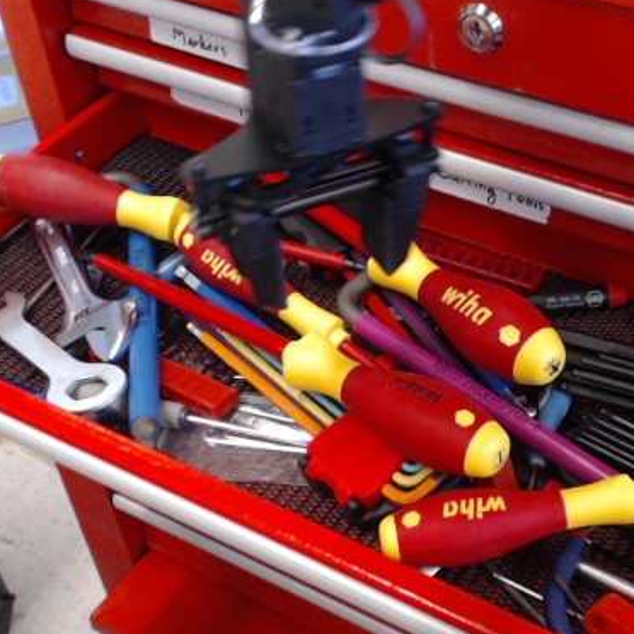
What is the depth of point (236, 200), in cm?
36.8
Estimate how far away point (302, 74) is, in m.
0.338
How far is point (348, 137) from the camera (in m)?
0.367
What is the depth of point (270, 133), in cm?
37.3
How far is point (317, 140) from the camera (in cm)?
36.1
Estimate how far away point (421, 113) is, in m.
0.387
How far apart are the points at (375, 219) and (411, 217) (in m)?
0.024
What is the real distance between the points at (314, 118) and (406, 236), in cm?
7.4
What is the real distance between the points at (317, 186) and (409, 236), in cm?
4.7
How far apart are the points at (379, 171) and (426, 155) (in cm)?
1.9
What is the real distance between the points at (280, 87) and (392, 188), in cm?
6.3
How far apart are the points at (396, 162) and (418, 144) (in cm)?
1.1
